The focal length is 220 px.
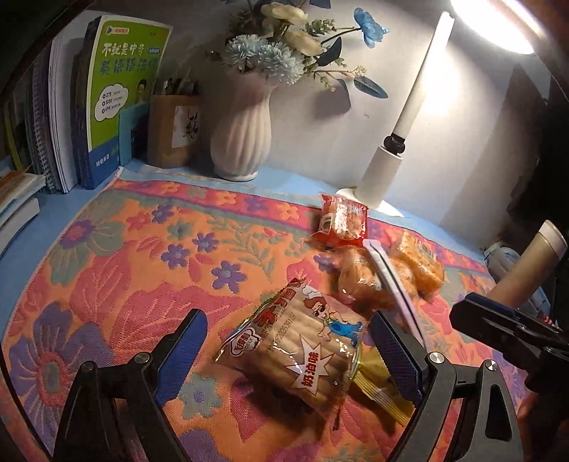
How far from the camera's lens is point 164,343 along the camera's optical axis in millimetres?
77

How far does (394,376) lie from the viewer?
76 millimetres

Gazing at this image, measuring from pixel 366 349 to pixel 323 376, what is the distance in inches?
2.85

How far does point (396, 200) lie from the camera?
0.424 metres

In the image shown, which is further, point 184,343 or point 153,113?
point 153,113

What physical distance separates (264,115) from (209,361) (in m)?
0.301

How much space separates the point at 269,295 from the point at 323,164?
305mm

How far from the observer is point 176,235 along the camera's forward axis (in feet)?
0.625

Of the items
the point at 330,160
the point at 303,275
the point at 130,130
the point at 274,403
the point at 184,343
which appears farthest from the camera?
the point at 330,160

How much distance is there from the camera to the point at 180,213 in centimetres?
21.3

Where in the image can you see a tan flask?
(526,267)

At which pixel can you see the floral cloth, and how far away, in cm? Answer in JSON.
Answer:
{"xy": [117, 256], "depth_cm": 15.1}

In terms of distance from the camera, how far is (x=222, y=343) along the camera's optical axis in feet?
0.441

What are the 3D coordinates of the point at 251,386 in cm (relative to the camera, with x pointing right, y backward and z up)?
(-2.2, -11.8, -8.5)

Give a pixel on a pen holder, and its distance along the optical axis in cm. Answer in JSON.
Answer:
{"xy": [171, 132], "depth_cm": 26.7}

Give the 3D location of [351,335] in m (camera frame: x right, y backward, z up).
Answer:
(0.044, -0.133, -0.056)

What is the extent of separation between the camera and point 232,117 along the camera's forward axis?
0.837ft

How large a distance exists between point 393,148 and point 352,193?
0.113m

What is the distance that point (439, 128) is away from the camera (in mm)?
305

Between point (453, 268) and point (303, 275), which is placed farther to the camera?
point (453, 268)
